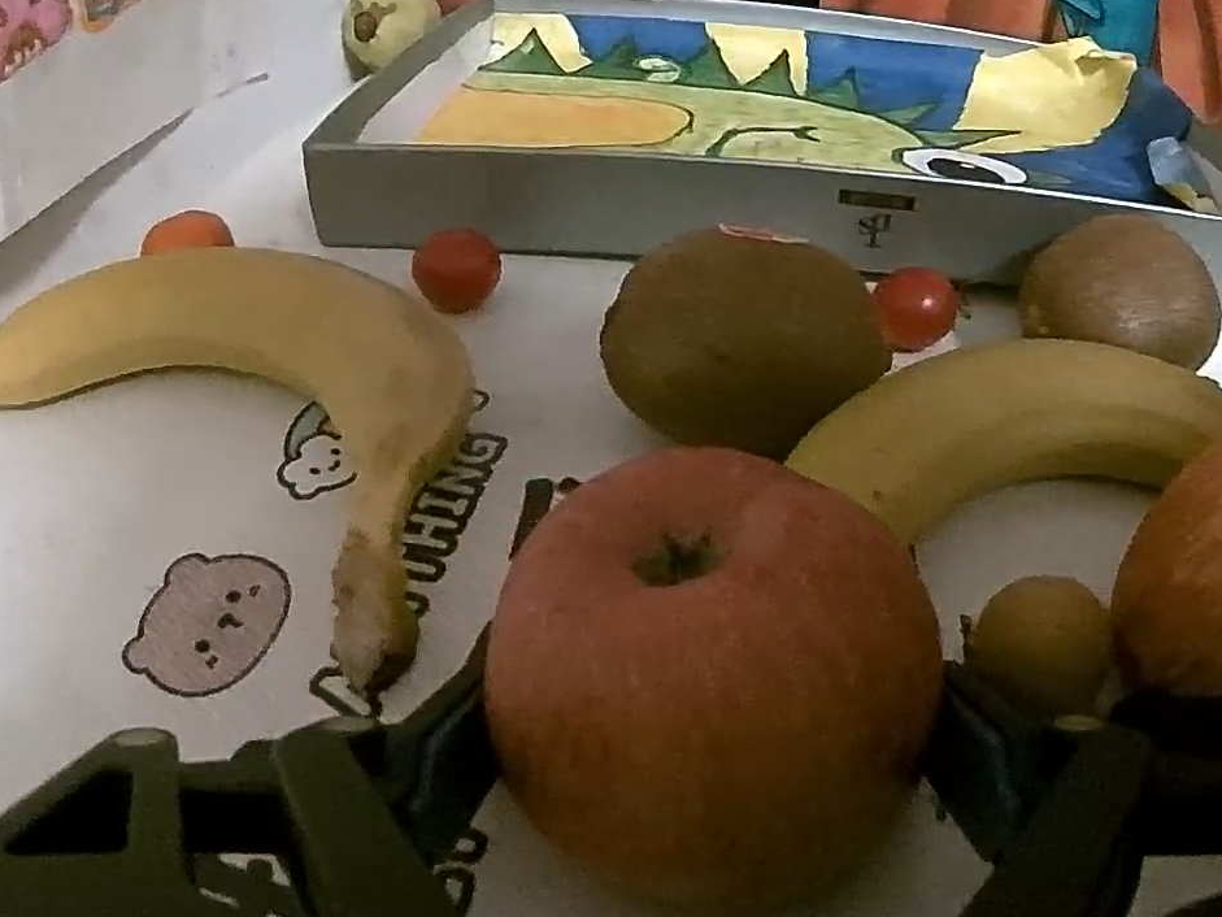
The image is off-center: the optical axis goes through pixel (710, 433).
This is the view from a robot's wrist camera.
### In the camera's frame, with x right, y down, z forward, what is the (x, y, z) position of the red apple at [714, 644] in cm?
[0.0, 2.3, 11.1]

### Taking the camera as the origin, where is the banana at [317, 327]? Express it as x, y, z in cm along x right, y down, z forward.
[-9.7, -2.9, 22.0]

